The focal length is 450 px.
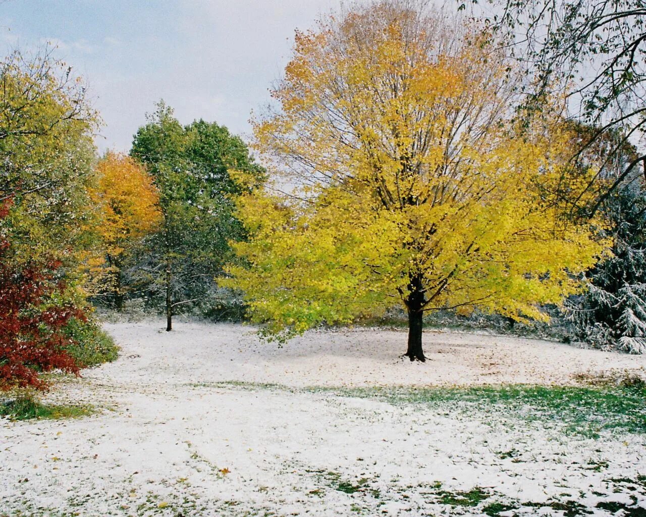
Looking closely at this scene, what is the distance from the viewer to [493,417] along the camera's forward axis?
6566mm

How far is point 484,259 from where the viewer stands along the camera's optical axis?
11109mm

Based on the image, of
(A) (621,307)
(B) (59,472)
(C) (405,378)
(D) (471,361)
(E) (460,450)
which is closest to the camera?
(B) (59,472)

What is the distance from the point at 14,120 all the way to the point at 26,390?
215 inches

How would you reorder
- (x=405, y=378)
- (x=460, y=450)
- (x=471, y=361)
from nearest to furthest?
(x=460, y=450)
(x=405, y=378)
(x=471, y=361)

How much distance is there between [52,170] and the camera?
10781 millimetres

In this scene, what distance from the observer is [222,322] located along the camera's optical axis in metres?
25.1

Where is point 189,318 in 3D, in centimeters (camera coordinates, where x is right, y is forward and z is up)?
(-758, 2531, -339)

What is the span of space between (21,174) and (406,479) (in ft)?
31.5

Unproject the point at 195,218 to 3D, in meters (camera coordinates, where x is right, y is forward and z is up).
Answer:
(-7.29, 25.42, 2.29)

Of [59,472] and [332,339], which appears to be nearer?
[59,472]

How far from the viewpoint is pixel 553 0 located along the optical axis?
196 inches

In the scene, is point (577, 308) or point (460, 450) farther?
point (577, 308)

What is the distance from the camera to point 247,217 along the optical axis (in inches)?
492

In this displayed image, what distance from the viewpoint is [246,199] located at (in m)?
12.6

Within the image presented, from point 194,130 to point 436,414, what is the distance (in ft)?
86.2

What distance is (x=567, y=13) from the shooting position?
5.16m

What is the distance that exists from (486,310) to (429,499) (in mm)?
11651

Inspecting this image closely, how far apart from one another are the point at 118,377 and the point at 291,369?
4.69m

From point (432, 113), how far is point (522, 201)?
3.23 metres

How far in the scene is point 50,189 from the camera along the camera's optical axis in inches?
425

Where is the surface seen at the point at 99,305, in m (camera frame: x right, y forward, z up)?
(-12.67, 25.31, -2.65)

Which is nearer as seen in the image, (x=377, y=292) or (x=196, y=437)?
(x=196, y=437)
